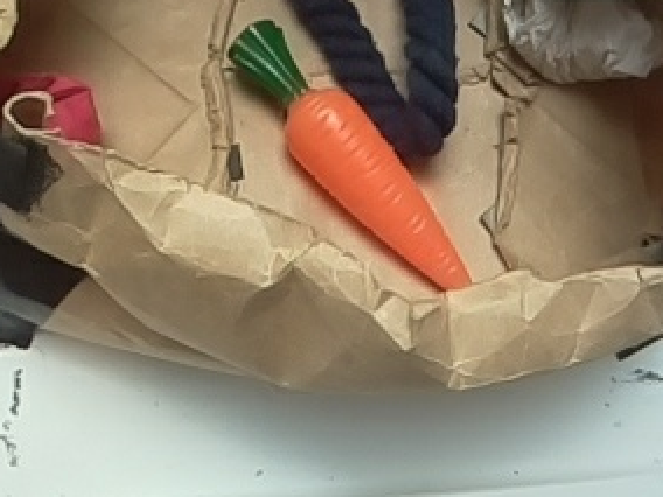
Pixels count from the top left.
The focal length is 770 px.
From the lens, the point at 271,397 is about 28cm away.
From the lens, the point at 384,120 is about 30cm away.
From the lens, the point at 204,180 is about 30cm away.
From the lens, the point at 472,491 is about 28cm away.
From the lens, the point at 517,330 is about 19cm away.
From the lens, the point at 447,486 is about 28cm away.
